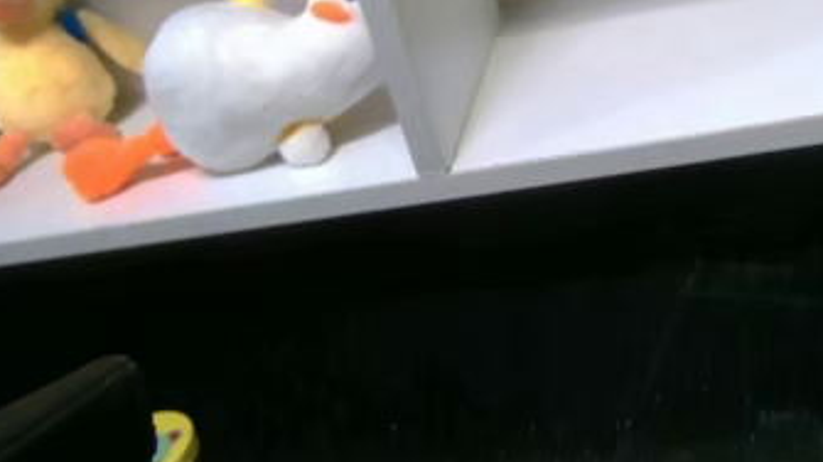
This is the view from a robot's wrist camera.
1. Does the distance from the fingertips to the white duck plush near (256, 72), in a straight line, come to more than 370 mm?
no
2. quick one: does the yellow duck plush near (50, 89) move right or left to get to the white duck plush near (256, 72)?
right
